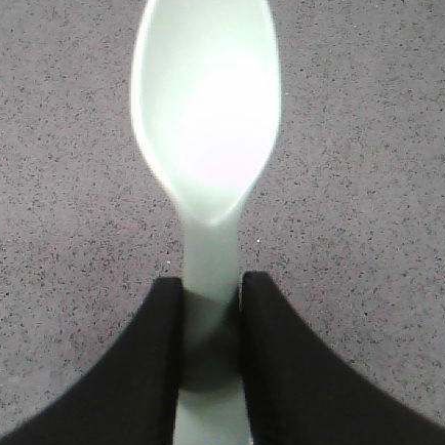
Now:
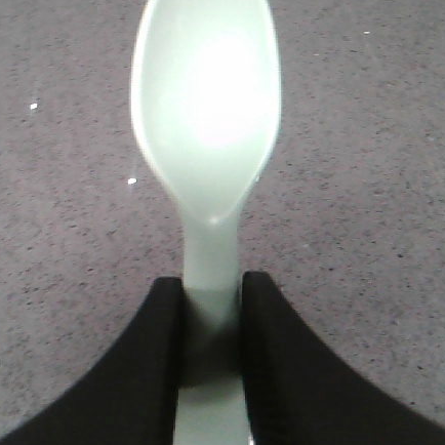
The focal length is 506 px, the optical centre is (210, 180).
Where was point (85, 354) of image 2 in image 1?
[337, 293]
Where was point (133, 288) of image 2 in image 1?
[388, 249]
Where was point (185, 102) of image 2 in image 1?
moved
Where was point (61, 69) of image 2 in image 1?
[344, 32]
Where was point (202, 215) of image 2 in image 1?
moved
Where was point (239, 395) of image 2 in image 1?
moved
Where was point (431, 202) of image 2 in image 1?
out of view
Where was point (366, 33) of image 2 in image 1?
out of view
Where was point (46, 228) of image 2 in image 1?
[314, 171]
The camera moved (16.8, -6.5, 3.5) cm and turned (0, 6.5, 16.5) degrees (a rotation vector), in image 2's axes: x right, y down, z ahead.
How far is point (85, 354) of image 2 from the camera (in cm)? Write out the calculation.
Match in image 1: (337, 293)
Lens distortion: small
Corrected for the turn = (337, 293) rotated by (0, -6.5, -16.5) degrees = (304, 259)
Disparity in x = 304 - 85 = 219 px
Pixels from centre = 304 - 210 = 94 px
Depth = (focal length × move right - pixels from centre × move ahead) / disparity = (506 × 16.8 - 94 × 3.5) / 219 = (8500.8 - 329) / 219 = 8171.8 / 219 = 37.3 cm
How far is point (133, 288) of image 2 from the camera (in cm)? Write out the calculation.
Match in image 1: (388, 249)
Lens distortion: small
Corrected for the turn = (388, 249) rotated by (0, -6.5, -16.5) degrees = (338, 203)
Disparity in x = 338 - 133 = 205 px
Pixels from centre = 338 - 210 = 128 px
Depth = (focal length × move right - pixels from centre × move ahead) / disparity = (506 × 16.8 - 128 × 3.5) / 205 = (8500.8 - 448) / 205 = 8052.8 / 205 = 39.3 cm
